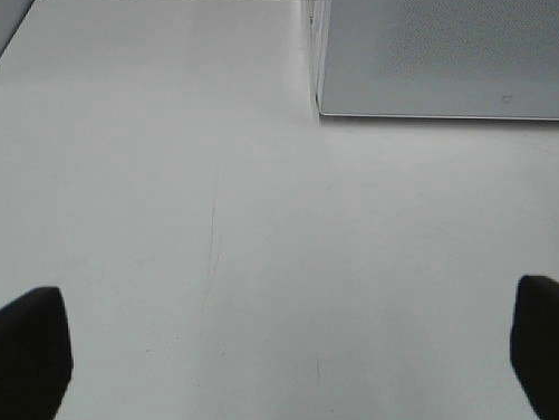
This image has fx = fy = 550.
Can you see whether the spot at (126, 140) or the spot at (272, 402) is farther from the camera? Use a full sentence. Seen from the camera, of the spot at (126, 140) and the spot at (272, 402) the further one is the spot at (126, 140).
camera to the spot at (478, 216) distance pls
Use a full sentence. From where the picture was taken, the spot at (478, 216) is about 18.3 in away.
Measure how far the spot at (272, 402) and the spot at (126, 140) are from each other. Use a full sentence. The spot at (126, 140) lies at a distance from the spot at (272, 402) of about 10.9 in.
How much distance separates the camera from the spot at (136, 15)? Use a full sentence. In this image, the depth of the spot at (136, 15) is roughly 25.3 in.
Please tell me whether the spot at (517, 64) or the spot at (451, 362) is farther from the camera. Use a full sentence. Between the spot at (517, 64) and the spot at (451, 362), the one lying at greater depth is the spot at (517, 64).
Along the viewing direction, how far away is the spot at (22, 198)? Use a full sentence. The camera is separated from the spot at (22, 198) by 18.5 in.
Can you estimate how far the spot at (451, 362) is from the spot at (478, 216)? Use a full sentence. Taking depth into account, the spot at (478, 216) and the spot at (451, 362) are 5.3 in apart.
